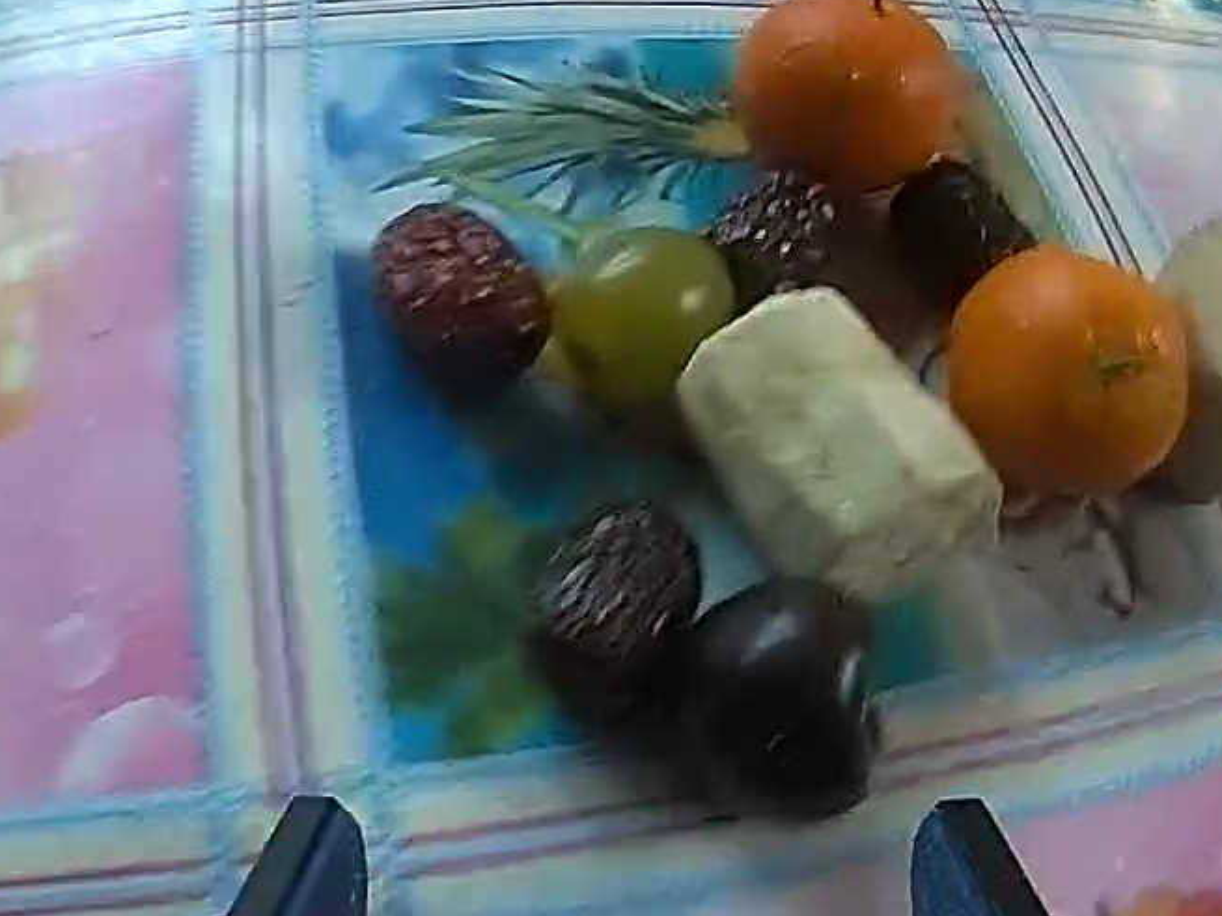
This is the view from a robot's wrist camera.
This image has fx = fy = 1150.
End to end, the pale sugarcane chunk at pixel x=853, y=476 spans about 39 mm.
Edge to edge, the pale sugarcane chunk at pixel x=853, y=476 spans 28 mm.
